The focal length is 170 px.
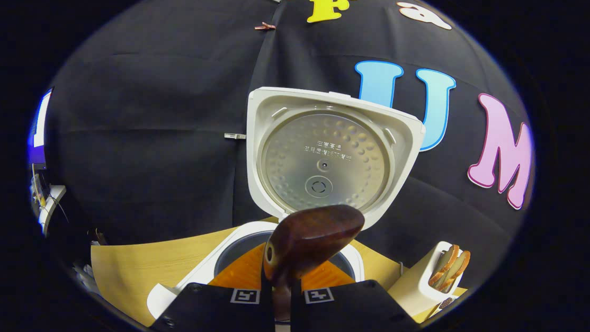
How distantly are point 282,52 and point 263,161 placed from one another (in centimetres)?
62.4

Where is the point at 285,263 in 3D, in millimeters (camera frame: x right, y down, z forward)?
(-4, 53, 68)

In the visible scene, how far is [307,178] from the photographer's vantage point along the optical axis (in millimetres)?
259

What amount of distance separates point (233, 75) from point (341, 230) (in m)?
0.80

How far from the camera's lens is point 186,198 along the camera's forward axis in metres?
0.78

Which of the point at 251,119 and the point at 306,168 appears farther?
the point at 306,168

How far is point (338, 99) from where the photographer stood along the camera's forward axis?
18.7 centimetres

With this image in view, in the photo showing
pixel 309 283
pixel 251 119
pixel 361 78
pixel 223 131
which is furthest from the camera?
pixel 223 131

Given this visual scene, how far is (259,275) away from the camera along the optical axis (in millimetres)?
83

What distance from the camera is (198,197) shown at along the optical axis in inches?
32.97

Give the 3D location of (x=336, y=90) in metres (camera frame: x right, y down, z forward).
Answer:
(0.144, -0.287, 0.503)

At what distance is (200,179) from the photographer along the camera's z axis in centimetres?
81.4

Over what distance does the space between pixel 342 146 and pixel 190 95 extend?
781mm

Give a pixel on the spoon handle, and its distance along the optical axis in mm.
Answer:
(310, 238), 61 mm

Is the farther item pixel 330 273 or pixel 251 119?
pixel 251 119

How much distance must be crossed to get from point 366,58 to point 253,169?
51.9cm

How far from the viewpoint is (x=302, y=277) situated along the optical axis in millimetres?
81

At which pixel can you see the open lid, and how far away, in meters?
(329,155), 0.238 meters

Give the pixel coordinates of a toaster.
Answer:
(429, 285)

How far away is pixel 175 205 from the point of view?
2.414 feet
